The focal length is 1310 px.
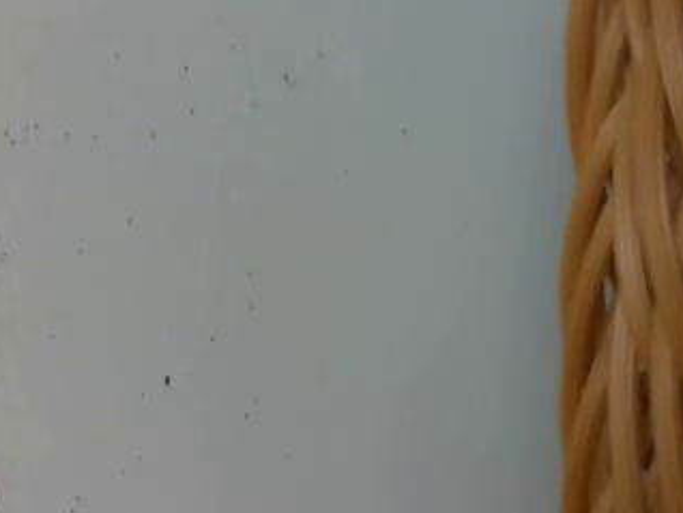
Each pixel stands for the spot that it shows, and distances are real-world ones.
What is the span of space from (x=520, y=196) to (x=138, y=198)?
0.094 meters

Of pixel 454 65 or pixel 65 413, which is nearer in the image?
pixel 65 413

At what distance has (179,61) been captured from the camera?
0.793ft

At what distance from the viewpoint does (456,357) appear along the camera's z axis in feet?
0.906

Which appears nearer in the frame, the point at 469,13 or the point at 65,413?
the point at 65,413

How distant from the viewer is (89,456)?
0.740 feet

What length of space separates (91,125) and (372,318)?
0.228ft

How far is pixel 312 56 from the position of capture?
259 mm

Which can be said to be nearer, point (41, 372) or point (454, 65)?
point (41, 372)

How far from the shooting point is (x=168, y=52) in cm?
23.9

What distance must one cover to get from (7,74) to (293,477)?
9.1 centimetres

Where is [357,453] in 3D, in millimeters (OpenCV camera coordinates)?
(3, 39, 259)

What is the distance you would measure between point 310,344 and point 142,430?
40 mm

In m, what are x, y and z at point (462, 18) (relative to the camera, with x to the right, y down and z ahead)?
(0.026, -0.051, 0.283)

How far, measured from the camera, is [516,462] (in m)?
0.284

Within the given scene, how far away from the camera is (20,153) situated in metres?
0.224

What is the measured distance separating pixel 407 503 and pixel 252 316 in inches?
2.08

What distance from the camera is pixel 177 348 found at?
9.32 inches

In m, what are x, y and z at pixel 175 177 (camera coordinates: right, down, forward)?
(-0.030, -0.014, 0.239)

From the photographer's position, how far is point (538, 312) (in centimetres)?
29.0

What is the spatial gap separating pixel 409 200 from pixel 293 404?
1.98 inches
